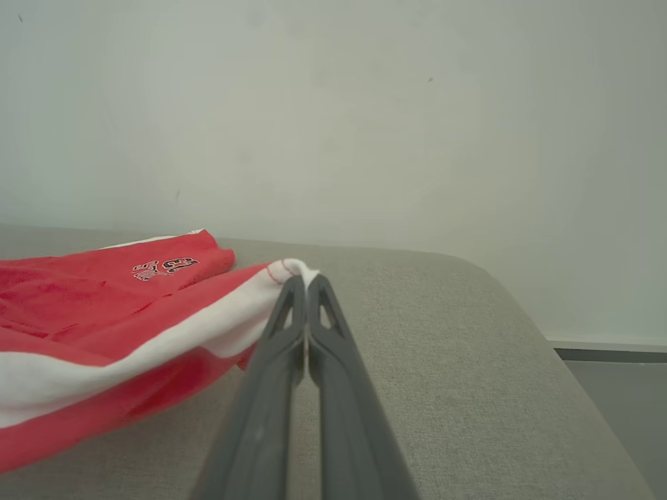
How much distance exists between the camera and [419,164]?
1.853 ft

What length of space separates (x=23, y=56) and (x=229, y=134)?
0.316m

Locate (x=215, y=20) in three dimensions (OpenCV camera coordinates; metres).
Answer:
(-0.162, -0.312, 0.472)

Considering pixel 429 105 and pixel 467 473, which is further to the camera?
pixel 429 105

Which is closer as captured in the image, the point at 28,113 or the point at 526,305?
the point at 28,113

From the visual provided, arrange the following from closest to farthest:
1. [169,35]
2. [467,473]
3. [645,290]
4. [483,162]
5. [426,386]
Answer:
1. [467,473]
2. [426,386]
3. [169,35]
4. [483,162]
5. [645,290]

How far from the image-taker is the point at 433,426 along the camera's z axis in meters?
0.247

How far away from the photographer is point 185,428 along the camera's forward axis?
8.56 inches

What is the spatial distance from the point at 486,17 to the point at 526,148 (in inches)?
7.73

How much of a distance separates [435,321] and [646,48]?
1.667 ft

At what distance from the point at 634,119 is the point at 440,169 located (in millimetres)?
297

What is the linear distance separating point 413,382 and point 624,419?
0.655 metres

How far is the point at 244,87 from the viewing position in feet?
1.673

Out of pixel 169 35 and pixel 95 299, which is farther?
pixel 169 35

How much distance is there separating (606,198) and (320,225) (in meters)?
0.489

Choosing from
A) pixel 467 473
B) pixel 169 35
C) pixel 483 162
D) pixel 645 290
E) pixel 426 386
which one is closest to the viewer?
pixel 467 473

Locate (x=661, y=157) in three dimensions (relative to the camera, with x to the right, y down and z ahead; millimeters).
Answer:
(527, -149, 559)

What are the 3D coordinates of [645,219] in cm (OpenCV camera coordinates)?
(54.9, -5.3, 60.8)

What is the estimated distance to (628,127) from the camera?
0.540m

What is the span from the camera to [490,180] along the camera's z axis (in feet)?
1.895

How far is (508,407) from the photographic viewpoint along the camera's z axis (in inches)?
10.79

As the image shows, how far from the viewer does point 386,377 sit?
0.279 metres

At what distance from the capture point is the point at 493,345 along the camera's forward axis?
0.341m
